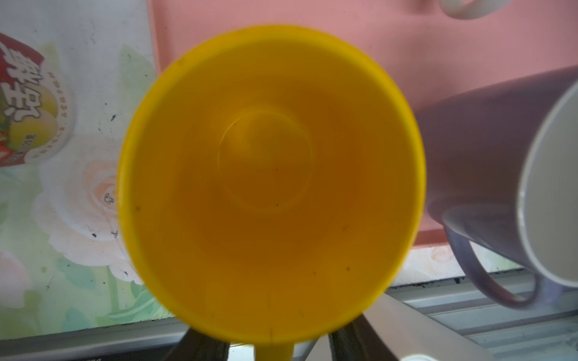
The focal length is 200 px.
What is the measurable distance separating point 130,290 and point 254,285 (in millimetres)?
140

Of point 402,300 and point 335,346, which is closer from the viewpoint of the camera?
point 335,346

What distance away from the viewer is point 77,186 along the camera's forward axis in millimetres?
136

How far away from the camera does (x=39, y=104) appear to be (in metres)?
0.104

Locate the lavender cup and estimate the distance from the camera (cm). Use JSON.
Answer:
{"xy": [489, 163], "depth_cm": 9.0}

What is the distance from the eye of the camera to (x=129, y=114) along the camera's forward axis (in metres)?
0.133

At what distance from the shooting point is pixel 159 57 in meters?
0.119

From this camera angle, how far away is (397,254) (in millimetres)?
63

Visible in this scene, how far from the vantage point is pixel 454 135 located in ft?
0.358

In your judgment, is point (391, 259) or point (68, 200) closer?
point (391, 259)

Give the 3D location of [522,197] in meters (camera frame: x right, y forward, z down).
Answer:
(0.086, 0.080, 0.006)

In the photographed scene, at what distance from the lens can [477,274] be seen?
0.144 metres

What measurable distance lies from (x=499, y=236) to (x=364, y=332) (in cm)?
7.6

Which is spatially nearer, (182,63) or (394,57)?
(182,63)

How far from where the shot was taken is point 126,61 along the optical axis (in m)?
0.127

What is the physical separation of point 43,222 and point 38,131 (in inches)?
2.69

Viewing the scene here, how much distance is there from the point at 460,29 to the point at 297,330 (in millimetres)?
213

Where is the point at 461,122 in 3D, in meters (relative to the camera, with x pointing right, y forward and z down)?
(0.089, 0.109, -0.028)
